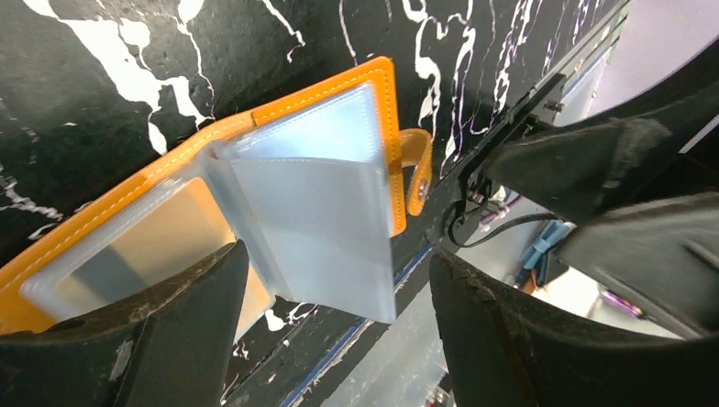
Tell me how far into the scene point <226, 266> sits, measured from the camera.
12.0 cm
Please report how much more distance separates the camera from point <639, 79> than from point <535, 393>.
49.4 cm
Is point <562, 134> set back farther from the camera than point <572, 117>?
no
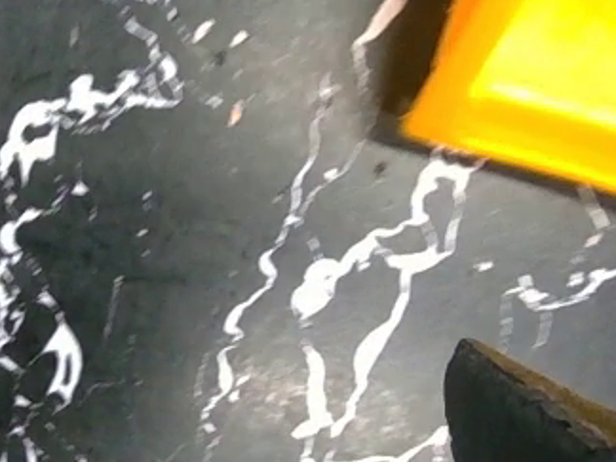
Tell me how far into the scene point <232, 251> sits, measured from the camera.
27.4 cm
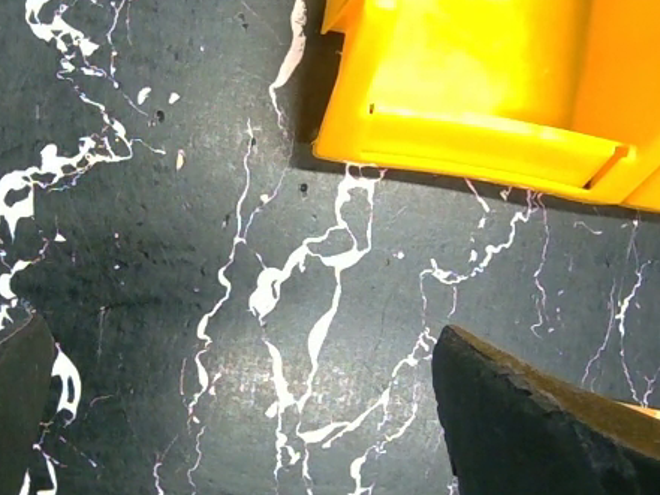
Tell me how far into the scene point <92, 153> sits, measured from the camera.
24.5 cm
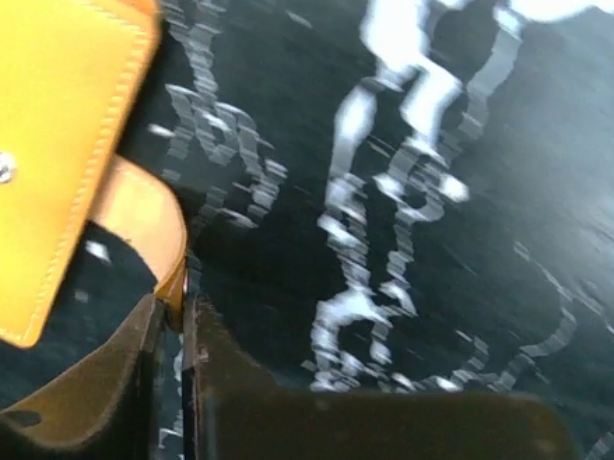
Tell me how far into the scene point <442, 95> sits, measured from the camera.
13.7 cm
